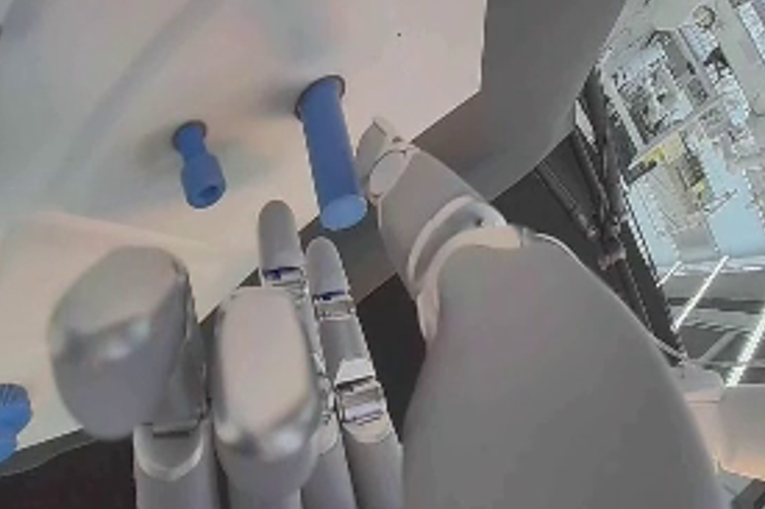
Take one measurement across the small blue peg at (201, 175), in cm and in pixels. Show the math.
Physical size ≈ 2.5 cm
Endpoints: (183, 123), (211, 205)
Size in the image = √((211 - 183)² + (205 - 123)²) = 87 px
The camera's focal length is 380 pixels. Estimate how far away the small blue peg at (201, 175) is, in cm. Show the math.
Depth = focal length · physical size / size in the image = 380 · 2.5 / 87 = 10.9 cm
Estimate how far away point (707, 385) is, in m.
0.375
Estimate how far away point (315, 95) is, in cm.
12.6
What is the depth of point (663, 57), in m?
2.678
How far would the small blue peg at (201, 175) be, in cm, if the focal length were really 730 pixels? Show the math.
Depth = focal length · physical size / size in the image = 730 · 2.5 / 87 = 21.0 cm
